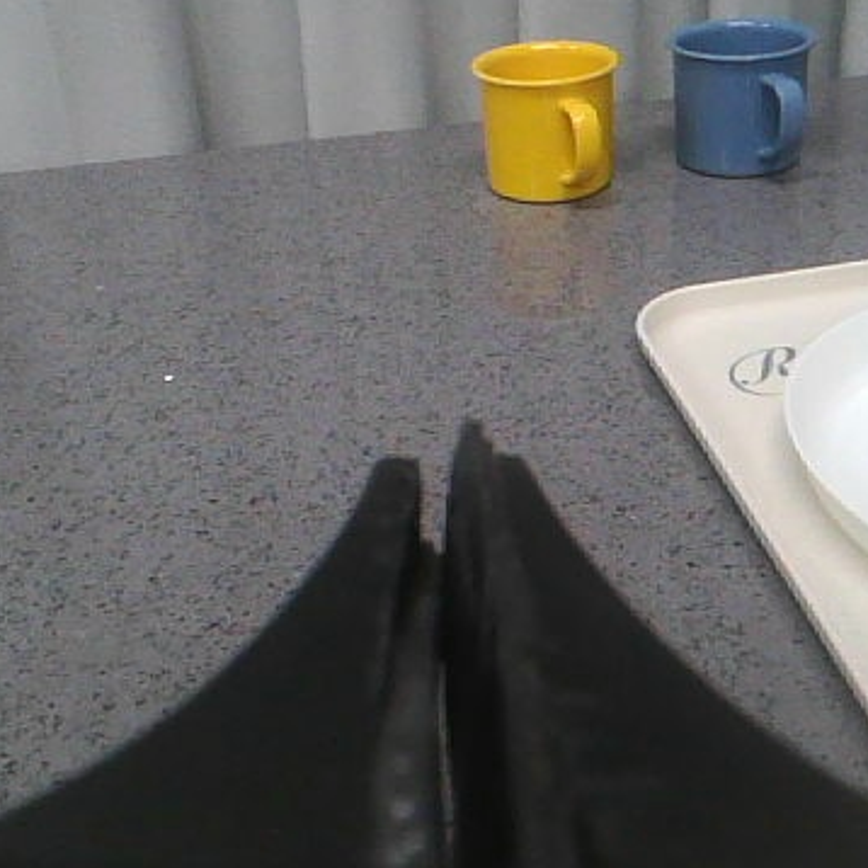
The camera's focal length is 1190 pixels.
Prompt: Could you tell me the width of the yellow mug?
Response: My estimate is 6.6 cm.

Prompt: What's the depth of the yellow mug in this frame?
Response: Its depth is about 59.5 cm.

